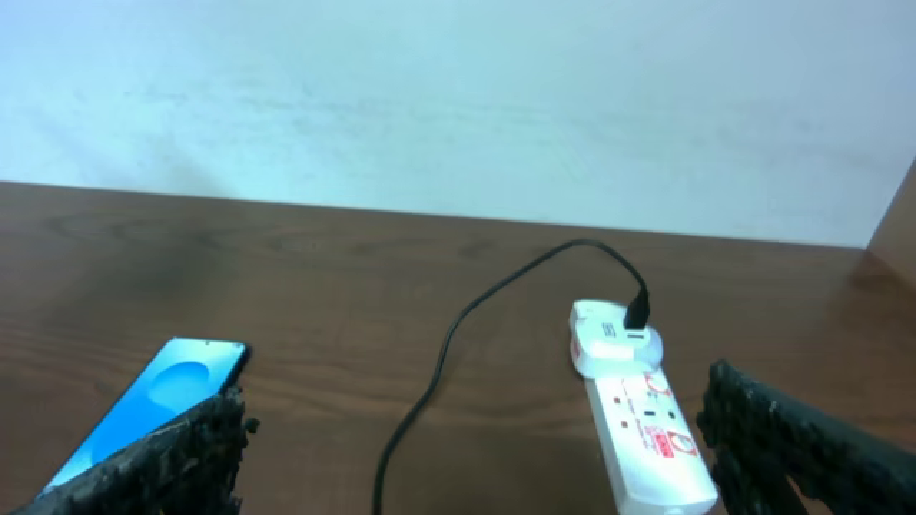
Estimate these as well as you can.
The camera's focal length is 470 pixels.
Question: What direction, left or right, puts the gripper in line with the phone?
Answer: Left

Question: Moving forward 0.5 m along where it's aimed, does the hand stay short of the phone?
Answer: No

